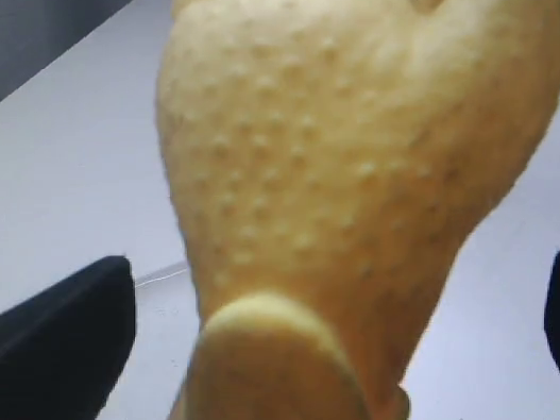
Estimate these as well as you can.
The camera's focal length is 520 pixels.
Query: wrist camera vertical offset from the tool axis to the chicken near (348,121)
[centimetres] Count down as positive.
Result: -5.1
